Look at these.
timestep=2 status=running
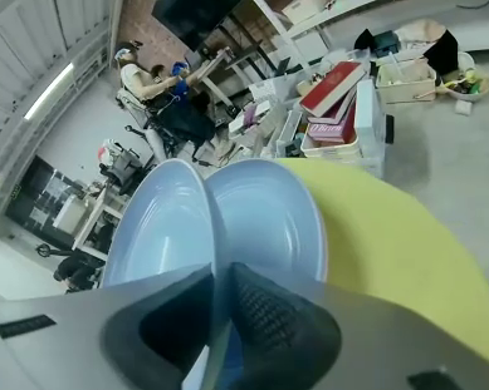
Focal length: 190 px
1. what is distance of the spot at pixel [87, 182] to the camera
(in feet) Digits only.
12.7
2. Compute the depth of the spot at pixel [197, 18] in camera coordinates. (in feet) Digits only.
4.5
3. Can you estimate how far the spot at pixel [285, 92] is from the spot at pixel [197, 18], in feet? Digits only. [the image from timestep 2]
4.1
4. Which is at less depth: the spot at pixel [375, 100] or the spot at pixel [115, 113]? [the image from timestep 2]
spot at pixel [375, 100]
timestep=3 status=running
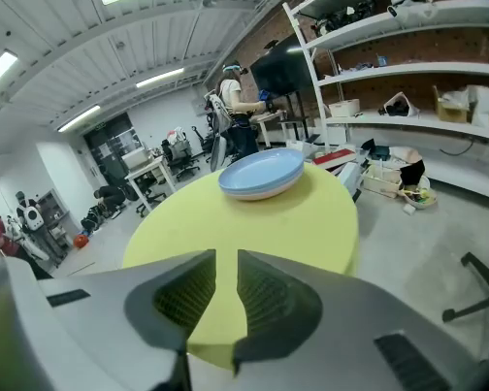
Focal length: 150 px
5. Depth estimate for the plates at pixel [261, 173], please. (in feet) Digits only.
1.5
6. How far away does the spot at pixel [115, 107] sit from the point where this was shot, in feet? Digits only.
9.7
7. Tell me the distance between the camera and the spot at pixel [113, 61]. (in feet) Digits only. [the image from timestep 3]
4.5
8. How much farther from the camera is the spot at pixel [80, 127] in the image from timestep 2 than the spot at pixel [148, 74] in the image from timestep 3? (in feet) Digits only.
3.9
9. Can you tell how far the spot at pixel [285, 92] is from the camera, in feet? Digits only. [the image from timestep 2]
4.1
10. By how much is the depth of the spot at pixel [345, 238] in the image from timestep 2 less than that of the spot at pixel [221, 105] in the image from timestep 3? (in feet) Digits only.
3.9
